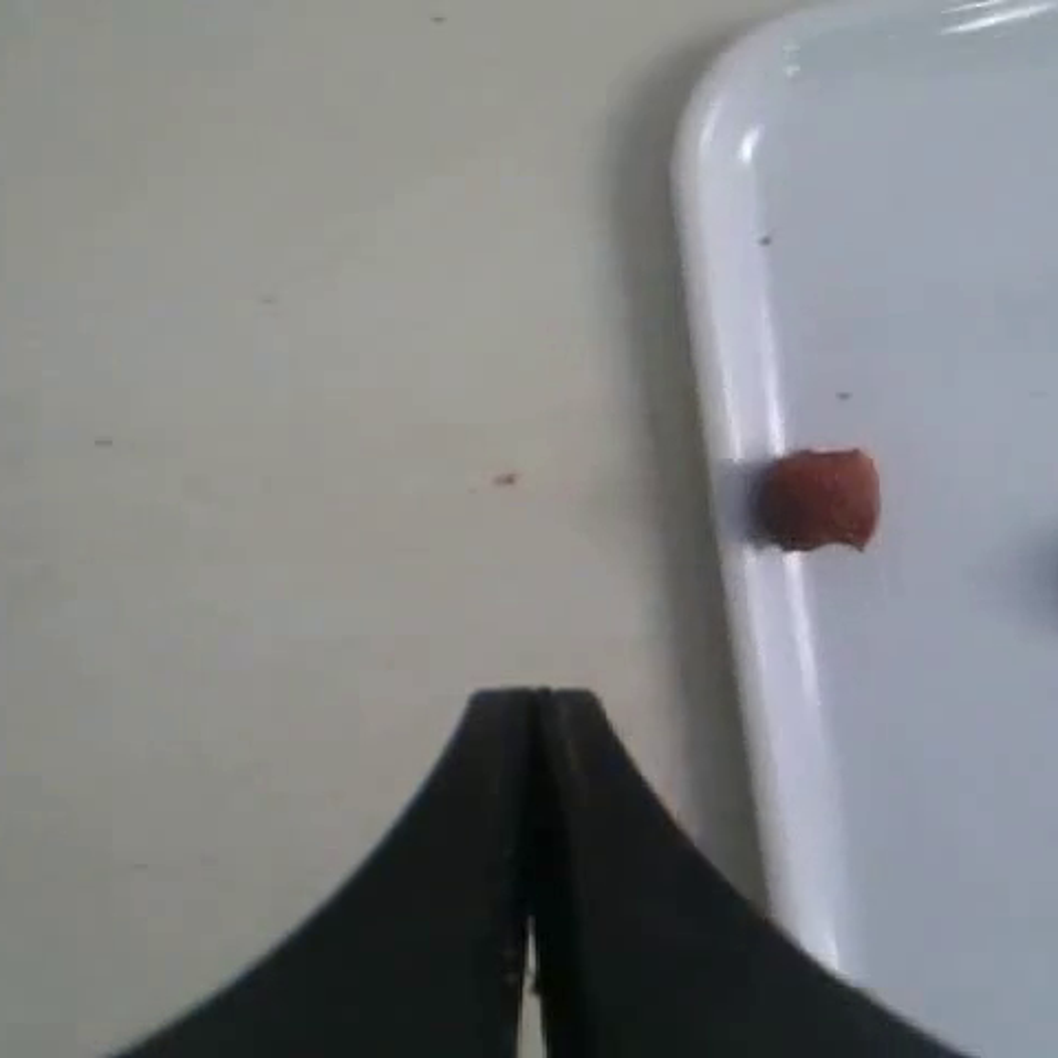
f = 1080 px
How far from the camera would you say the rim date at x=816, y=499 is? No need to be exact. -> Its depth is about 229 mm.
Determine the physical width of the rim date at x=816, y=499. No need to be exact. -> Somewhere near 29 mm.
